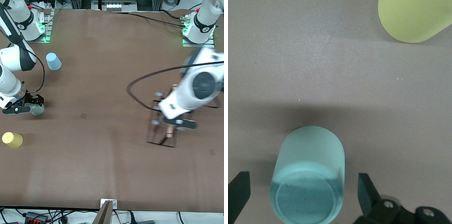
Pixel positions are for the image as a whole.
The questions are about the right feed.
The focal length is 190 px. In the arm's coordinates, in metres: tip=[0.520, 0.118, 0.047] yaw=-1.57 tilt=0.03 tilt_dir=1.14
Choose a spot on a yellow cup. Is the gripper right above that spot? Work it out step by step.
Yellow cup: pixel (419, 16)
Where the gripper would land: (305, 177)
Gap right in the image ≈ 0.096 m
Gap up in the image ≈ 0.135 m
Image right, in the arm's axes = (cos(yaw), sin(yaw)) = (cos(-1.57), sin(-1.57)) = (0.001, -1.000)
Image up, in the arm's axes = (-sin(yaw), cos(yaw)) = (1.000, 0.001)
Move = gap right × image right + gap up × image up = 0.096 × (0.001, -1.000) + 0.135 × (1.000, 0.001) = (0.135, -0.096) m
Target = tip + move = (0.520, 0.118) + (0.135, -0.096) = (0.655, 0.022) m
Distance to move = √(0.135² + (-0.096)²) = 0.166 m
Lined up (within 0.02 m)? 0.166 ≥ 0.02, so no
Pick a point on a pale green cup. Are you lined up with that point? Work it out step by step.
Pale green cup: pixel (308, 178)
Where the gripper would land: (305, 177)
Gap right in the image ≈ 0.005 m
Gap up in the image ≈ 0.015 m
Image right, in the arm's axes = (cos(yaw), sin(yaw)) = (cos(-1.57), sin(-1.57)) = (0.001, -1.000)
Image up, in the arm's axes = (-sin(yaw), cos(yaw)) = (1.000, 0.001)
Move = gap right × image right + gap up × image up = 0.005 × (0.001, -1.000) + 0.015 × (1.000, 0.001) = (0.015, -0.005) m
Target = tip + move = (0.520, 0.118) + (0.015, -0.005) = (0.535, 0.113) m
Distance to move = √(0.015² + (-0.005)²) = 0.016 m
Lined up (within 0.02 m)? 0.016 < 0.02, so yes
